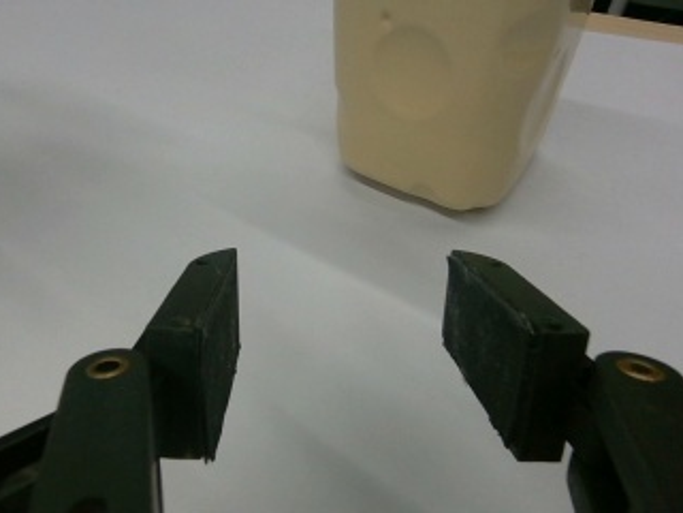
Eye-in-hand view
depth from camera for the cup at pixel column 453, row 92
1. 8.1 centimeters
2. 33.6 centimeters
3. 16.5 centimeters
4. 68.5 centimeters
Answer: 3. 16.5 centimeters
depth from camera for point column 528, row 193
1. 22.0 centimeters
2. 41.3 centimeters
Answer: 1. 22.0 centimeters
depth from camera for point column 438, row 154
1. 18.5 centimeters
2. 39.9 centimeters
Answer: 1. 18.5 centimeters
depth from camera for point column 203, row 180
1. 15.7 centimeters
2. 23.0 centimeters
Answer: 2. 23.0 centimeters
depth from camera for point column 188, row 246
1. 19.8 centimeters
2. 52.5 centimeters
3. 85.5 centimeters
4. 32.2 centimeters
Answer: 1. 19.8 centimeters
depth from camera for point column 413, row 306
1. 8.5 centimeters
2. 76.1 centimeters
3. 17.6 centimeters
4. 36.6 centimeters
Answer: 3. 17.6 centimeters
